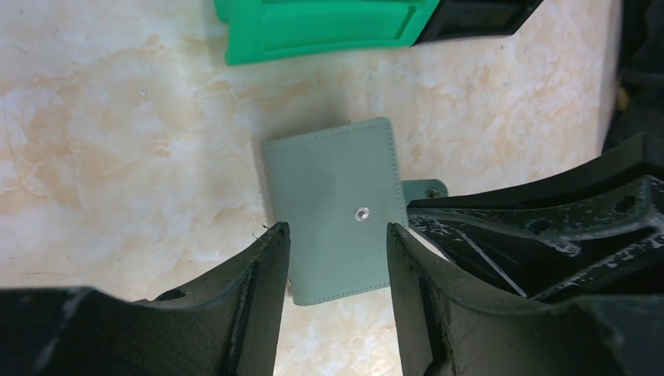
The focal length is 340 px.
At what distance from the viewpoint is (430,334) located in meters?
0.077

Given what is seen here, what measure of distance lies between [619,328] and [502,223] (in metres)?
0.141

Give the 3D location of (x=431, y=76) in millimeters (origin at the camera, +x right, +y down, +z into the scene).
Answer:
(75, -89, 271)

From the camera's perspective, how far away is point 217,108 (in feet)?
0.595

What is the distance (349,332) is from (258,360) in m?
0.178

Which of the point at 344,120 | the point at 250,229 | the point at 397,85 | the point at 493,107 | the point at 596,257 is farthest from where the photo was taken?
the point at 493,107

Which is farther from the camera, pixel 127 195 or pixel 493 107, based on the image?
pixel 493 107

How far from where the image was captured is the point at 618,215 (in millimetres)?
122

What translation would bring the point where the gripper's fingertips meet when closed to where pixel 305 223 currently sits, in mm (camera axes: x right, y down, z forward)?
(-18, 1, 43)

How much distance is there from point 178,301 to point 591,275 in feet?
0.497

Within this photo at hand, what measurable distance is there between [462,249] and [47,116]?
0.211m

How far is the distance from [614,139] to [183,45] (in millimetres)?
572

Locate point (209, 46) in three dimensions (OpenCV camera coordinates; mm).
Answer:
(-67, -74, 175)

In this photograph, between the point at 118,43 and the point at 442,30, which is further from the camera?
the point at 442,30

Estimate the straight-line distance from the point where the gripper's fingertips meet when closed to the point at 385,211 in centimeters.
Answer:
5.1

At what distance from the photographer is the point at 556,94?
0.394m

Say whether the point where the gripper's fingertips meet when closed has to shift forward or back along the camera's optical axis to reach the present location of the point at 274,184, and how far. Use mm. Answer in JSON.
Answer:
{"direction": "forward", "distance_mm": 40}

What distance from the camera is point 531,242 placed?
16.0cm

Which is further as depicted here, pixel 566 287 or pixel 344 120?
pixel 344 120

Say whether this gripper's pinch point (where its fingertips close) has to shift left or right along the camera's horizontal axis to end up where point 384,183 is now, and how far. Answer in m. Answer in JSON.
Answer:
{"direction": "right", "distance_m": 0.026}

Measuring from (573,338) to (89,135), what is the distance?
18.4cm

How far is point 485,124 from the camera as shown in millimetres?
320

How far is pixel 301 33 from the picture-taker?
0.528ft

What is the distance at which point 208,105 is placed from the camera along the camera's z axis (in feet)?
0.586

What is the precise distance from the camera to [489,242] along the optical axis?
17.7 centimetres

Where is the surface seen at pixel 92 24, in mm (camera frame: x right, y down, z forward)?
(-108, -72, 147)

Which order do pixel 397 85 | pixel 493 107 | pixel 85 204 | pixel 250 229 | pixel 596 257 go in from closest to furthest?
1. pixel 596 257
2. pixel 85 204
3. pixel 250 229
4. pixel 397 85
5. pixel 493 107
